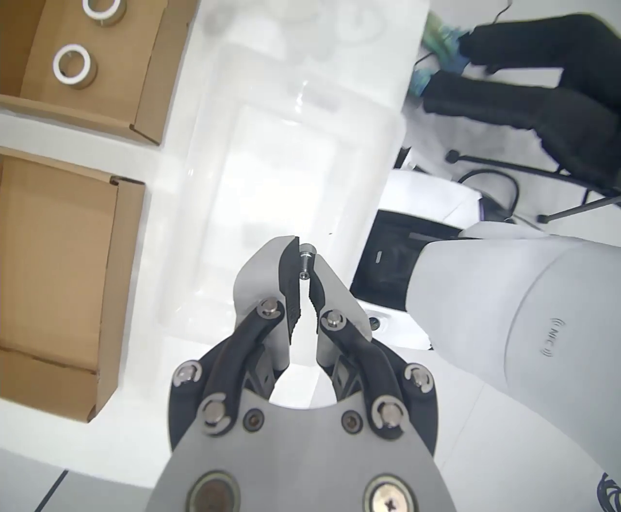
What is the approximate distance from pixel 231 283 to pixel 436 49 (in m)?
1.285

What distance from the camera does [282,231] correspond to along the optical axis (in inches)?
13.06

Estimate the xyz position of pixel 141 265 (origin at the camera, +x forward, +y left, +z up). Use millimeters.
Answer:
(315, 223, -10)

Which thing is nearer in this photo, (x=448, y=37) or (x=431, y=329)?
(x=431, y=329)

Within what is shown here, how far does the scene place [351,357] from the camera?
7.9 centimetres

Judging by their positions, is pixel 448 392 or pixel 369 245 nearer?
pixel 369 245

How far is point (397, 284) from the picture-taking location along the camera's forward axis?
80.8 cm

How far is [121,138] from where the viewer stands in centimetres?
28.5

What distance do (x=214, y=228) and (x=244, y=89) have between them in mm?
186

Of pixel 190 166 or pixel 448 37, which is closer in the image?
pixel 190 166

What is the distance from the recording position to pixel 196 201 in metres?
0.311

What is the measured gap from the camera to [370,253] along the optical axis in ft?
2.662

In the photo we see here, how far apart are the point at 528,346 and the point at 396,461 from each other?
27.1 centimetres

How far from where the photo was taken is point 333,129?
0.316 m

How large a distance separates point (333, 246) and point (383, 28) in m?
0.310

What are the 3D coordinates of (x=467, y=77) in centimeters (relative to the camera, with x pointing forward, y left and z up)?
(77.4, -59.0, 64.7)

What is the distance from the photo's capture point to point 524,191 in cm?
113.3

